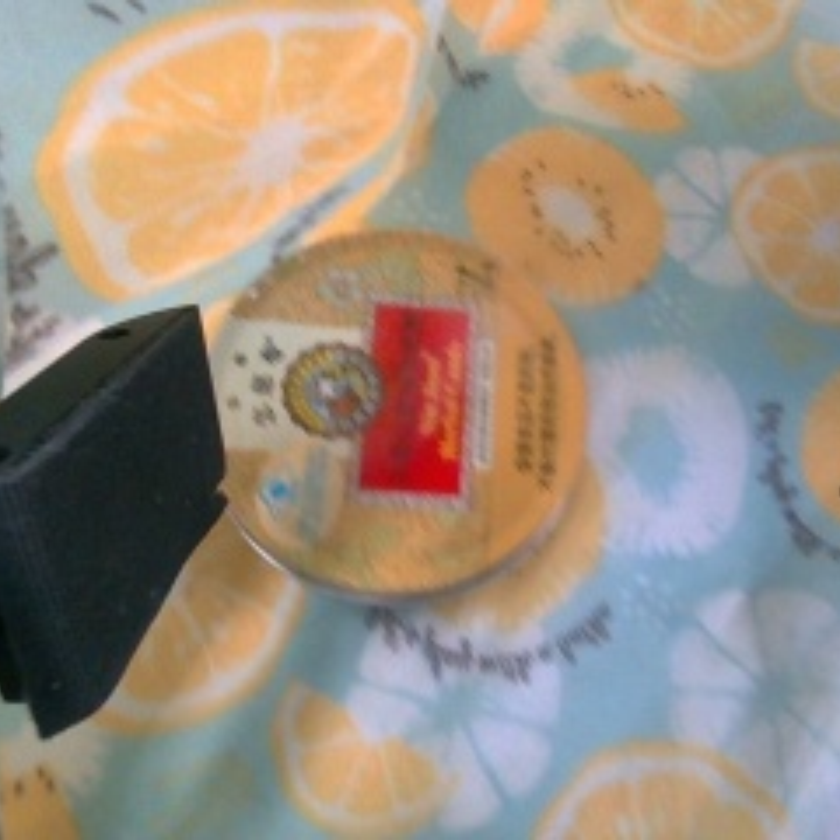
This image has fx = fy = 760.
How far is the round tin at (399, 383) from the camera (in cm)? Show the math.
Physical size ≈ 7.1 cm
Edges: (399, 232), (399, 600)
Size in the image = 600 - 232 = 368 px
Distance from the camera = focal length * physical size / size in the image = 760 * 7.1 / 368 = 14.7 cm
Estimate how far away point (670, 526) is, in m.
0.160
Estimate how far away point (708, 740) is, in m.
0.145
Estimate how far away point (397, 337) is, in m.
0.142
